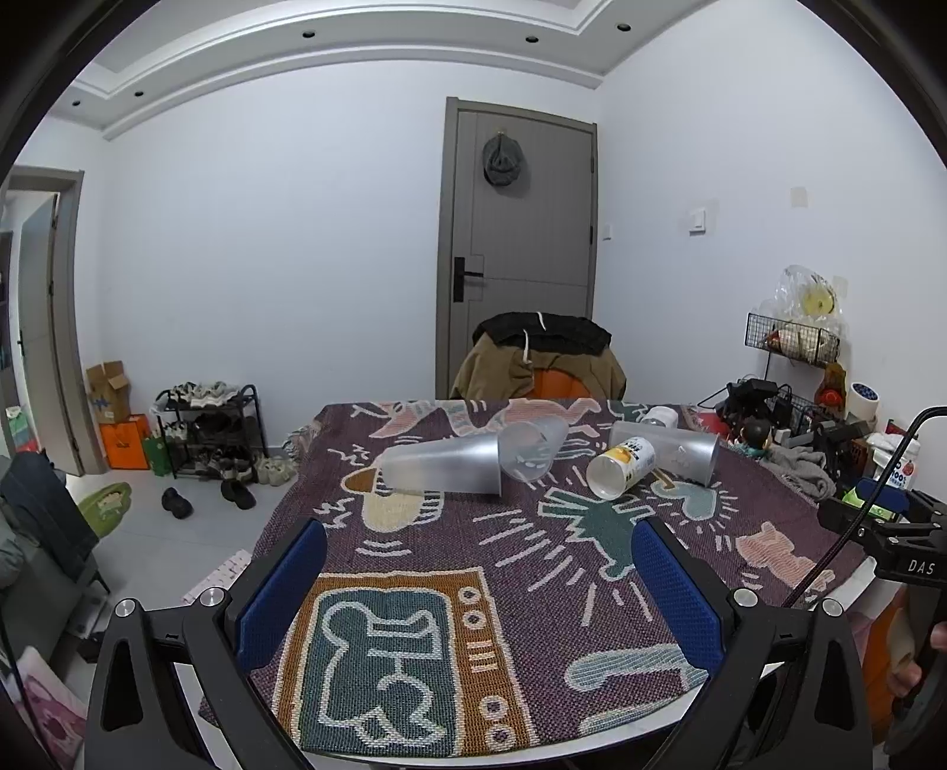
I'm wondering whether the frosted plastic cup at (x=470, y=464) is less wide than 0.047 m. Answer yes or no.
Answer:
no
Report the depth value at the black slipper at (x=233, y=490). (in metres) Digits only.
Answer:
1.507
